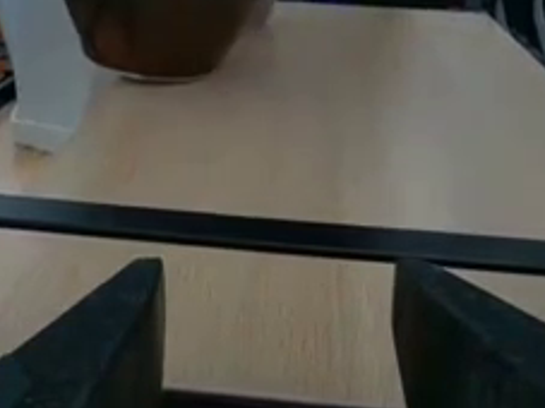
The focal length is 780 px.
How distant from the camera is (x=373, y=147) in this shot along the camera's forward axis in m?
0.267

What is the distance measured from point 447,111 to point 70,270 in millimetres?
186

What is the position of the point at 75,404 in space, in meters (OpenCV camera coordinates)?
(-0.017, 0.017, 0.065)

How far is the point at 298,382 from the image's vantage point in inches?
5.97

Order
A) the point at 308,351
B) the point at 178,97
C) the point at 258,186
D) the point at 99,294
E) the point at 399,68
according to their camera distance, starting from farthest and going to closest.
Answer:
the point at 399,68
the point at 178,97
the point at 258,186
the point at 308,351
the point at 99,294

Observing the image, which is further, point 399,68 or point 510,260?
point 399,68

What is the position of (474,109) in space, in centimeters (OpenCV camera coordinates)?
(8.0, -3.8, 31.6)

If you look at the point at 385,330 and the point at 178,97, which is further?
the point at 178,97

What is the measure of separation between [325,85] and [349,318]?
18.1cm

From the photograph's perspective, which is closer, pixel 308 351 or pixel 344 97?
pixel 308 351

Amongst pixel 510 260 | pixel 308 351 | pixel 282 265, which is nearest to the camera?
pixel 510 260

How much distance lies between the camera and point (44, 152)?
65.2cm

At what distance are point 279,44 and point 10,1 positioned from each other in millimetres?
301

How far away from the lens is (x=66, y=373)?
0.232ft

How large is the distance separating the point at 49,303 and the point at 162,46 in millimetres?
177

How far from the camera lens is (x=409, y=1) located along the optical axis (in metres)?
0.659

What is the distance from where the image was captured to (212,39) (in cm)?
32.2

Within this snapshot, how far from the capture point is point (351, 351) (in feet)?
0.522

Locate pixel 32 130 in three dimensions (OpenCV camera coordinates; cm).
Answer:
(-20.7, -6.3, 65.5)

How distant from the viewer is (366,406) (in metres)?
0.148

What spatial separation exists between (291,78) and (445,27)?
161 mm

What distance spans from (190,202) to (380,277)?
6.0 cm

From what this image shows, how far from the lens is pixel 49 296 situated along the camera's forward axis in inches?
6.43
